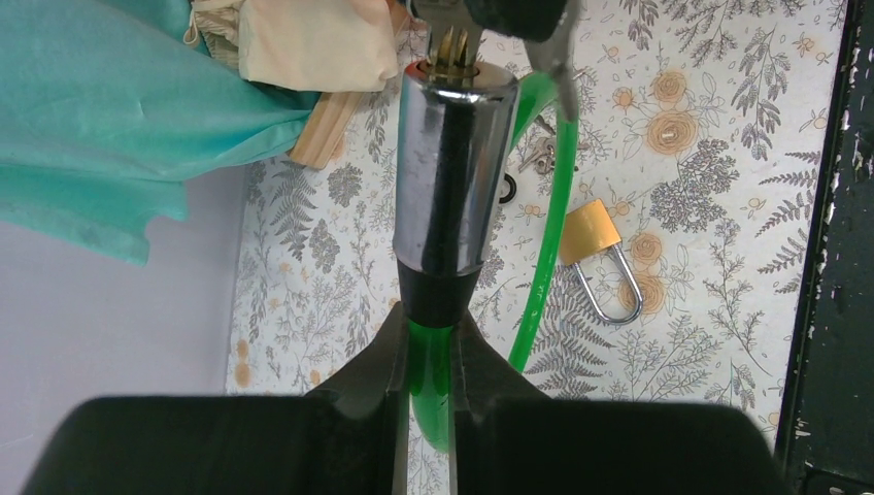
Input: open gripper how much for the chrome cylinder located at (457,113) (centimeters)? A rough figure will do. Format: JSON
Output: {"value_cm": 2}
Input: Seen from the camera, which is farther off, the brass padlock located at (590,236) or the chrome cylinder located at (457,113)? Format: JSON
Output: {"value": "brass padlock"}
